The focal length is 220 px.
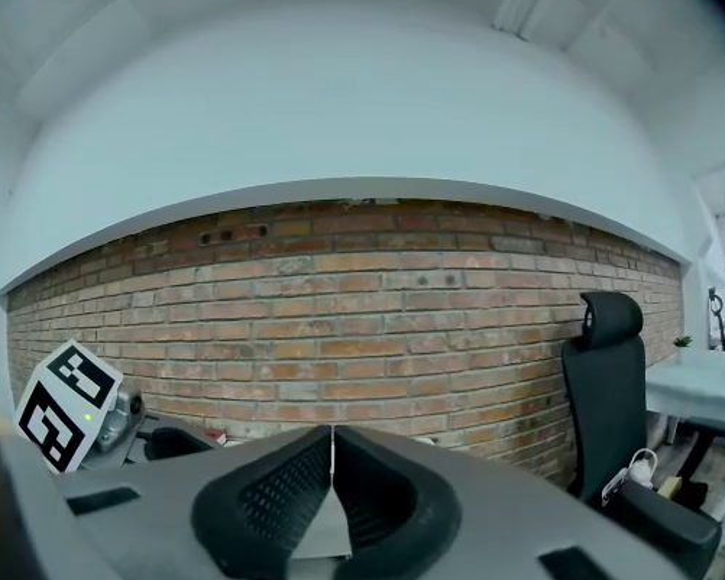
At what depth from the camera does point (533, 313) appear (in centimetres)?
60.5

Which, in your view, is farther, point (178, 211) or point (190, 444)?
point (178, 211)

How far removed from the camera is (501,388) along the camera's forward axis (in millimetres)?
562

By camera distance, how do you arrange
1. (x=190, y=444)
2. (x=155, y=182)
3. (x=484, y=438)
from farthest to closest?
(x=484, y=438) → (x=155, y=182) → (x=190, y=444)

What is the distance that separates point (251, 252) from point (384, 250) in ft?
1.208

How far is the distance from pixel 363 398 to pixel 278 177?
23.05 inches

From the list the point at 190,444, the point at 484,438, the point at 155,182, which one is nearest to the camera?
the point at 190,444

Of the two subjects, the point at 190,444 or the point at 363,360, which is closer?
the point at 190,444

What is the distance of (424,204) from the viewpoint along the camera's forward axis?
0.621m

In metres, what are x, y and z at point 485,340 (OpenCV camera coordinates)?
(0.354, 0.138, 0.579)

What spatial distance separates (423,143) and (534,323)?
0.613m

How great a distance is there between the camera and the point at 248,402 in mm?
498

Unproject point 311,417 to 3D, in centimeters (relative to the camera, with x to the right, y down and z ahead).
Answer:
(-13.0, 33.7, 51.0)

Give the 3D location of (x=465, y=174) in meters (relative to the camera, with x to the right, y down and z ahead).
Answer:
(0.258, -0.290, 0.500)

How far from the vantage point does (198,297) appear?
1.733 feet

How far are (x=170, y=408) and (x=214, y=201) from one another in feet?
2.077

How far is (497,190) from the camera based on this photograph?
523 millimetres

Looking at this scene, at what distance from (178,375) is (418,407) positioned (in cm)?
70.6

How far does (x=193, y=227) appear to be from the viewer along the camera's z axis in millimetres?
555

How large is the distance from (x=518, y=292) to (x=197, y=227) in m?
1.004

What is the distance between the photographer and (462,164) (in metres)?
0.505

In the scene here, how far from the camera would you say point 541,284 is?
2.041 ft

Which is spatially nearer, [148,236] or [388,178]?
[388,178]
